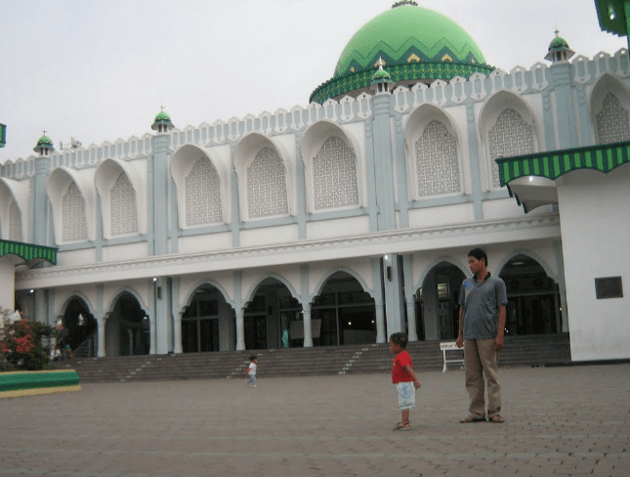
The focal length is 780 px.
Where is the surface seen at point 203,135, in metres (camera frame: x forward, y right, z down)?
(27.88, -4.00, -3.70)

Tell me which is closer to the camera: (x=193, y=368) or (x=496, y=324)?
(x=496, y=324)

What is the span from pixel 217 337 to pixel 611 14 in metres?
21.5

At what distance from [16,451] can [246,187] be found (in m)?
20.6

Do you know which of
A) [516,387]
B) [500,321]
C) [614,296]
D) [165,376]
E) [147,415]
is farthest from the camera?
[165,376]

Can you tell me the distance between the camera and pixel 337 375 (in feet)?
69.5

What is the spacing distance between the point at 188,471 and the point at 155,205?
2339cm

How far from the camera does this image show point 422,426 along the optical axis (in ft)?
24.1

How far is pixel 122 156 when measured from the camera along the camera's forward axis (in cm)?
2912

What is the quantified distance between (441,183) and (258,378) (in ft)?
28.1

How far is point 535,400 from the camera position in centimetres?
966

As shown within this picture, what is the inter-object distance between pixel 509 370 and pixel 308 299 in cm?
917

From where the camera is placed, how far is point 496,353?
291 inches

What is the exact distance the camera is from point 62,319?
101 ft

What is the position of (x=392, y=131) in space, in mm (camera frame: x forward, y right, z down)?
(25188, 2506, -3474)

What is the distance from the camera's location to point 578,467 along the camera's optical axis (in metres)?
4.81

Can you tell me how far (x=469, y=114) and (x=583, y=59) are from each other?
12.2 ft

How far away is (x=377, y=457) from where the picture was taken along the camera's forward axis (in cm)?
555

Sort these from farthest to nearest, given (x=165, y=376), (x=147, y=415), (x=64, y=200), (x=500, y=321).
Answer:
(x=64, y=200) > (x=165, y=376) > (x=147, y=415) > (x=500, y=321)

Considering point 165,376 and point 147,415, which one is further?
point 165,376

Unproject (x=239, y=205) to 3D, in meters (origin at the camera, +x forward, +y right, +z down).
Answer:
(26.86, -2.60, -1.13)

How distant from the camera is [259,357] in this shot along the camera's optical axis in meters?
23.9

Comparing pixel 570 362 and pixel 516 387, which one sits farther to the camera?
pixel 570 362
